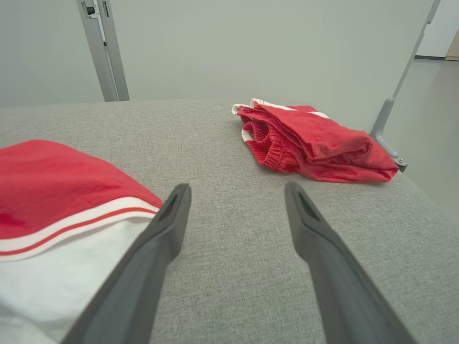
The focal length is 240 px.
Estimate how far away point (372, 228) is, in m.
0.22
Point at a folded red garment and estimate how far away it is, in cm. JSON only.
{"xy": [315, 143], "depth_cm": 22.5}
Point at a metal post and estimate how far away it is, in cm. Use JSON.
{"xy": [102, 48], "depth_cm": 59.8}
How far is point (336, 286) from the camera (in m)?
0.07
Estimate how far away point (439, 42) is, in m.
3.01
